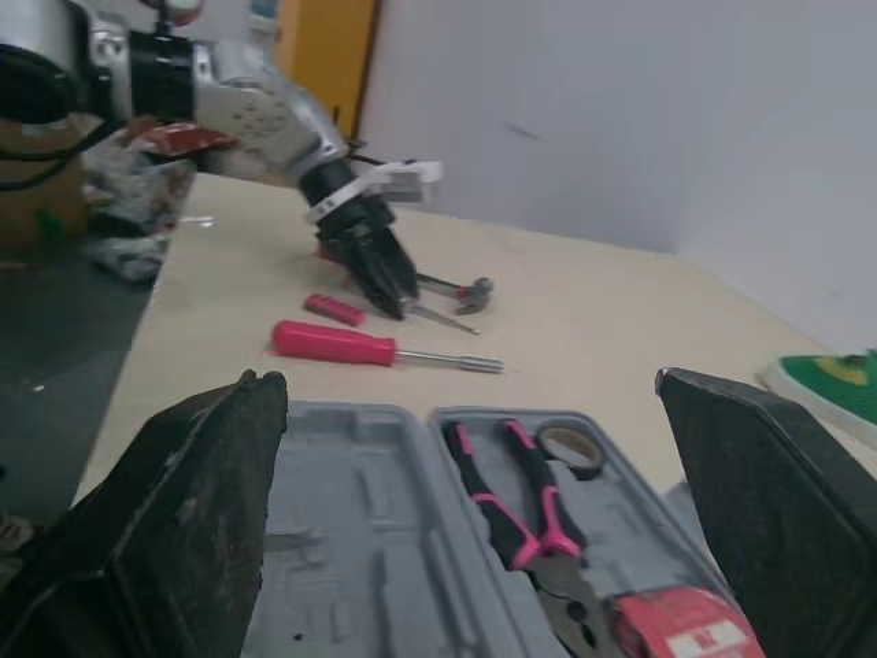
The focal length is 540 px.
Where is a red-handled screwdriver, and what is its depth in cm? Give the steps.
Location: (296, 339)
Endpoints: (272, 336), (503, 365)
Span in the image = sqrt((503 - 272)**2 + (365 - 336)**2) = 233 px
Real span ~ 17.3 cm
Distance from the camera = focal length * real span / span in the image = 540 * 17.3 / 233 = 40.1 cm
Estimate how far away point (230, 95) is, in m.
0.361
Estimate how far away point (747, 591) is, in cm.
7.3
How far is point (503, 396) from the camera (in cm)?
39.0
